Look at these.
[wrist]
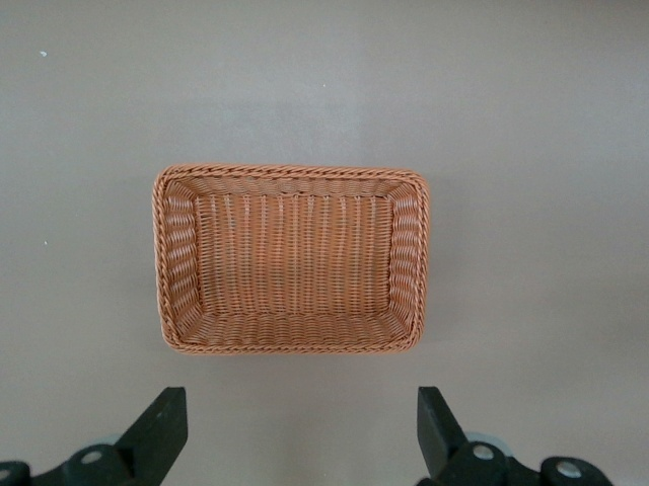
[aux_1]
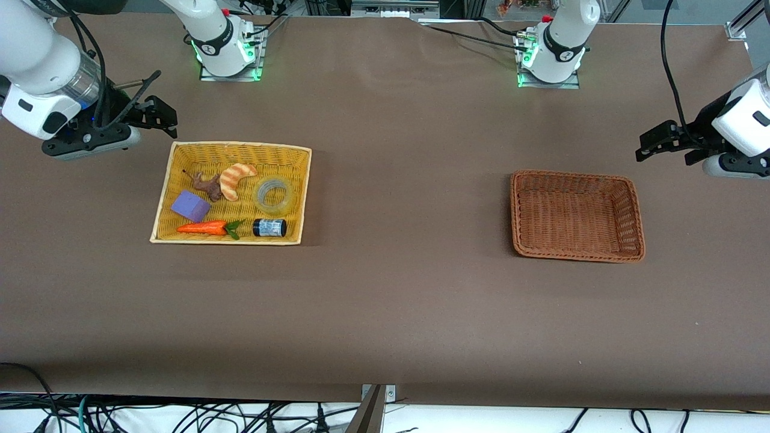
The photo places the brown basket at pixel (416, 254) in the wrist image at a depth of 20.3 inches.
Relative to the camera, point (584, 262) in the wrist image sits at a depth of 23.3 inches.
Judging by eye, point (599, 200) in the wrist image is 22.8 inches from the camera.
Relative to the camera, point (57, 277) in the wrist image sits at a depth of 21.2 inches.
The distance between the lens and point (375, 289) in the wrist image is 22.6 inches.
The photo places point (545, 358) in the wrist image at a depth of 24.1 inches.
